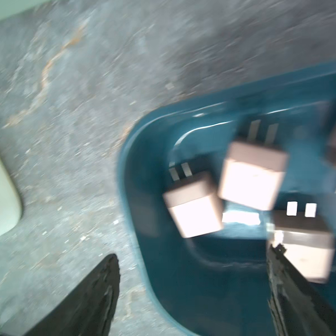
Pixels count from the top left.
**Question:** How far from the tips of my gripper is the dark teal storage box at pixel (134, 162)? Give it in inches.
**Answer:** 3 inches

